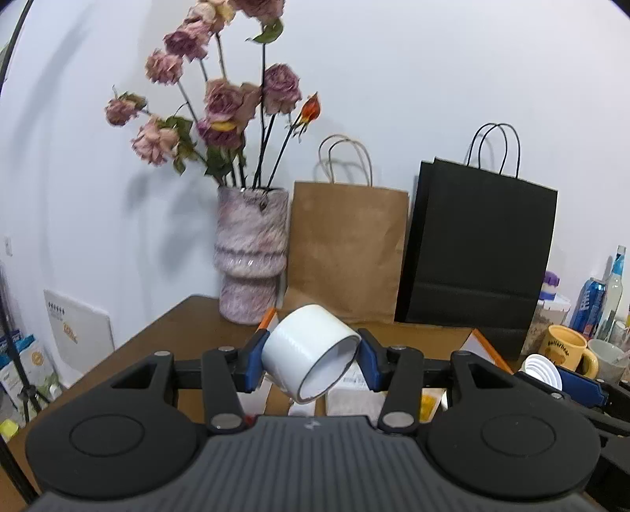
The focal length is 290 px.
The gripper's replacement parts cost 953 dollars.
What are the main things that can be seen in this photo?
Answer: A gripper holding a white cylindrical object, a vase of flowers, two bags with handles, a mug, a can and some other items on a table.
So how far away from us is the point at x=309, y=352 in this picture? (in cm)
Answer: 11.7
What depth does the camera see the spot at pixel x=132, y=484 at? (in cm)
Answer: 3.3
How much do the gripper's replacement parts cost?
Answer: The replacement parts cost 953 dollars.
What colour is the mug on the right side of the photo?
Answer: Yellow
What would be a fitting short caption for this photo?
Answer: Robot gripper at a cluttered table
